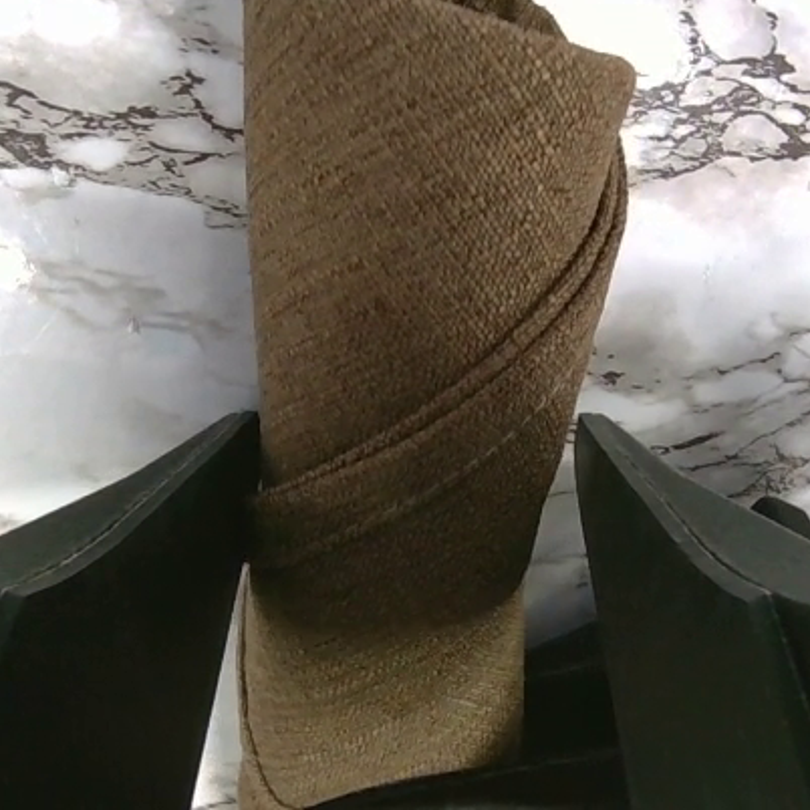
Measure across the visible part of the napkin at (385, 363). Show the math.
True span ≈ 5.4 cm
Edges: (259, 363), (587, 364)
Span in the image = √((587 − 259)² + (364 − 363)²) = 328 px
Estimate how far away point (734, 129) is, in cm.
15.7
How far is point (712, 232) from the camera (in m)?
0.17
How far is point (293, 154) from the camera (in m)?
0.11
